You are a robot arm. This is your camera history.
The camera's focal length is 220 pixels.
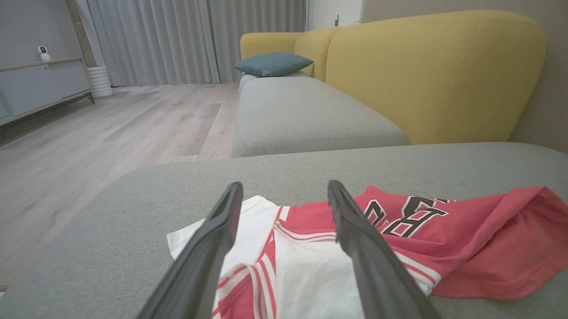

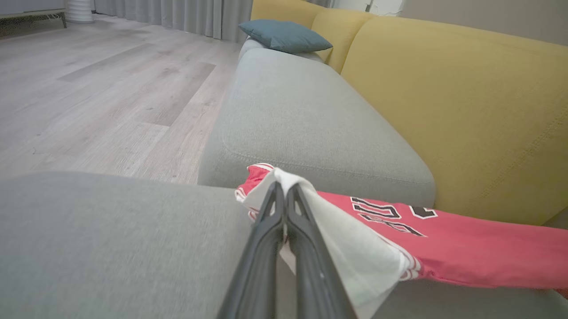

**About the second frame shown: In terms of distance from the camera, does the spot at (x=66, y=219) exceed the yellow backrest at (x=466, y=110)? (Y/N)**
N

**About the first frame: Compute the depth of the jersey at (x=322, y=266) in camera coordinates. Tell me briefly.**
The depth is 0.186 metres.

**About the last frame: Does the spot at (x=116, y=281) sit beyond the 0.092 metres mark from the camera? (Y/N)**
Y

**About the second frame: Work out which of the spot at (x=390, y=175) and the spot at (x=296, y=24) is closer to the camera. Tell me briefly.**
Closer: the spot at (x=390, y=175)

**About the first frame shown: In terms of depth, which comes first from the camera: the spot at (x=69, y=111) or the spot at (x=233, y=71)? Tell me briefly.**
The spot at (x=69, y=111).

